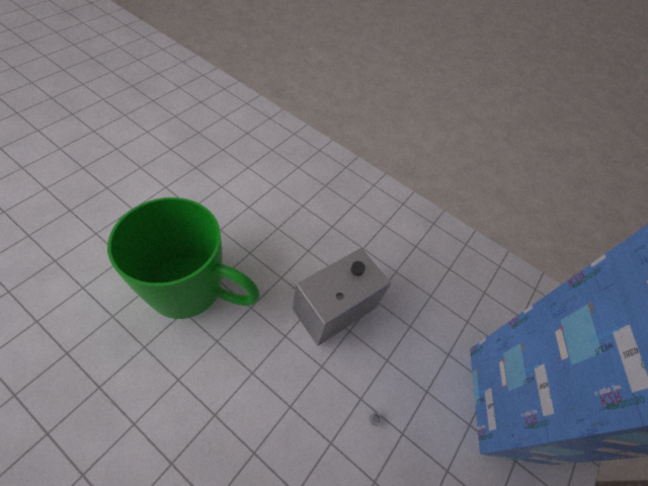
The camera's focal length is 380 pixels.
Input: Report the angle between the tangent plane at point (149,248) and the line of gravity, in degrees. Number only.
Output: 6
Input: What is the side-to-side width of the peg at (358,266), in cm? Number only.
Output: 1.3
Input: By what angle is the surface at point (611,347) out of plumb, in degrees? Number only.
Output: 0
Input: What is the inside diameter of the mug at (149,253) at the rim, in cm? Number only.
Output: 8.3
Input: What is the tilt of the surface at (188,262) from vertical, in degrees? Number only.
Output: 89
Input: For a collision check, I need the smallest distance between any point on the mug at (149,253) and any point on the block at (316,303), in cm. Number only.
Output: 3.2
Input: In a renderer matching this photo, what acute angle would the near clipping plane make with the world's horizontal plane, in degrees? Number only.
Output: 34
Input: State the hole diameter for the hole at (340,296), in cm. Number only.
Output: 0.8
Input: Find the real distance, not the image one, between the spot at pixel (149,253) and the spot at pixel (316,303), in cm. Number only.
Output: 17.3
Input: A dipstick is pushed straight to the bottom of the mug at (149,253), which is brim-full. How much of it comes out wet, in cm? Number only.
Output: 8.5
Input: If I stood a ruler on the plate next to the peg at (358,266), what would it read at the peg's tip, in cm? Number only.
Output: 0.6
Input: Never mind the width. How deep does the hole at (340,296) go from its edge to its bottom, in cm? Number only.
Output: 0.5
